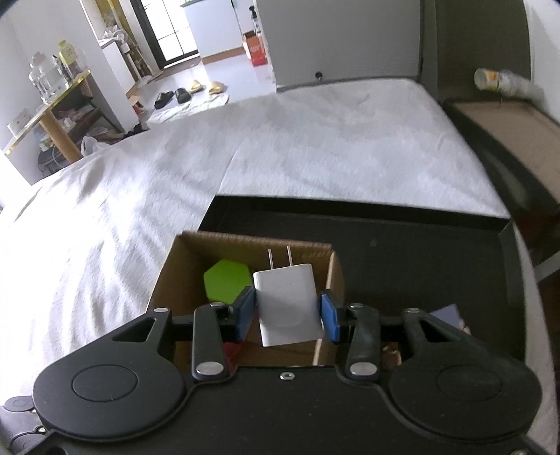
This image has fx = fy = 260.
straight-line distance the cardboard box near (x=245, y=242) to the white charger near (x=288, y=305) = 10.7cm
more distant: the black tray near (x=420, y=252) or the white charger near (x=288, y=305) = The black tray
the cardboard box near (x=245, y=242) depth estimate = 22.0cm
camera range to pixel (x=286, y=26) = 107.9cm
